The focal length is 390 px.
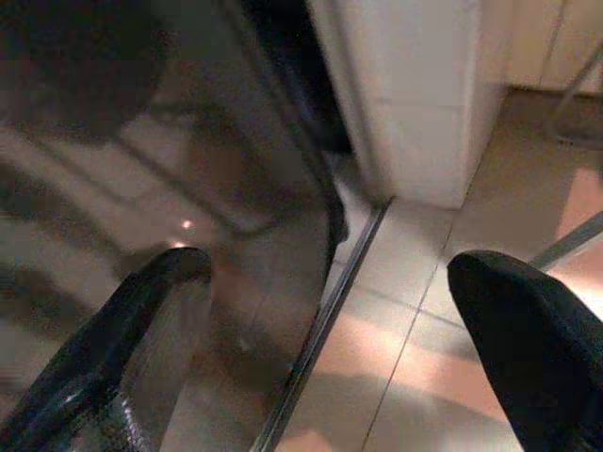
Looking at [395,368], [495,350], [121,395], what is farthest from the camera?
[395,368]

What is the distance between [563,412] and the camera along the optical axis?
0.208 feet

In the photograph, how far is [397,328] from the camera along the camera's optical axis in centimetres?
69.5

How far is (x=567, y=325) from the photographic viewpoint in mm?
63

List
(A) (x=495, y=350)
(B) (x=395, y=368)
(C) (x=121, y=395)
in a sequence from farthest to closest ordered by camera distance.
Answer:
1. (B) (x=395, y=368)
2. (A) (x=495, y=350)
3. (C) (x=121, y=395)

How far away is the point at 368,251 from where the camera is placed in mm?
759

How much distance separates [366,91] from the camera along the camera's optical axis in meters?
0.57

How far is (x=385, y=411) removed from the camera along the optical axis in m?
0.64

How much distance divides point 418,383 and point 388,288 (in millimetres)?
172

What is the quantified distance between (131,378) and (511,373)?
0.236 ft

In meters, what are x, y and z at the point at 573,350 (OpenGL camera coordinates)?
(0.043, -0.019, -0.060)

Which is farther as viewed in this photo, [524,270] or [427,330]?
[427,330]

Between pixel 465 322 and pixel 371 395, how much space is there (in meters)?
0.63

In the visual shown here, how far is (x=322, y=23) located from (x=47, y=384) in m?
0.52

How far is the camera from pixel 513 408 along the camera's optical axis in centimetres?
7.7

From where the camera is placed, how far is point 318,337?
72.1 cm

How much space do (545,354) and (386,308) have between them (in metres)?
0.67

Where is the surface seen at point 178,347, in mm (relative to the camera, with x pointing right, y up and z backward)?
(-26, -25, -82)

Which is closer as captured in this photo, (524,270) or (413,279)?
(524,270)

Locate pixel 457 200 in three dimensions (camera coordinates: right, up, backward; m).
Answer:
(0.306, 0.055, -0.743)

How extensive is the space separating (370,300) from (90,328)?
27.26 inches

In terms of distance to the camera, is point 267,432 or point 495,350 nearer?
point 495,350

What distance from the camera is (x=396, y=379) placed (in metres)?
0.66
